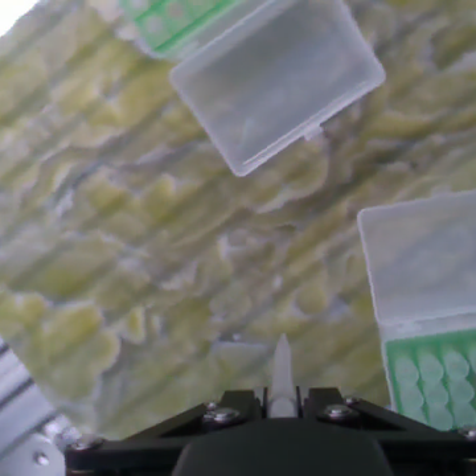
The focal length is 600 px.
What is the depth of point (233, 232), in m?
0.556
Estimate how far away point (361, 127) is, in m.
0.532
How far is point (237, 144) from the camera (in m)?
0.542
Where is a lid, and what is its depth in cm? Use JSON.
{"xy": [286, 66], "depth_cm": 52.7}
